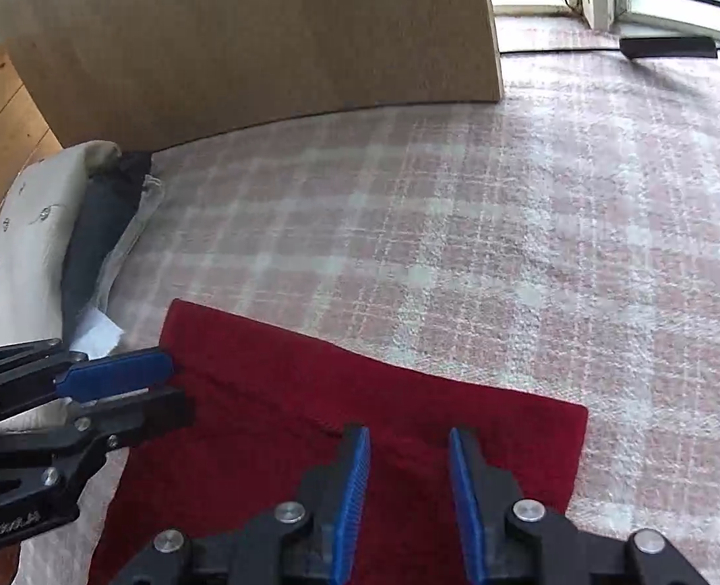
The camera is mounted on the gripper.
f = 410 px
**Give me the depth of the spot at pixel <213, 248>. Round it.**
0.25 m

**Which is the more faraway one, the spot at pixel <132, 288> or the spot at pixel <506, 131>?**
The spot at pixel <132, 288>

**Between the spot at pixel <132, 288> and the spot at pixel <213, 248>, how far is it? Round it.**
0.08 m

**Could you estimate how far the spot at pixel <536, 383> is from the camera? Round it.**
0.14 m

**farther from camera: the spot at pixel <535, 112> than the spot at pixel <448, 293>? (Y/N)**
Y

**What's the depth of the spot at pixel <444, 126> in this frame? Round it.**
0.23 m

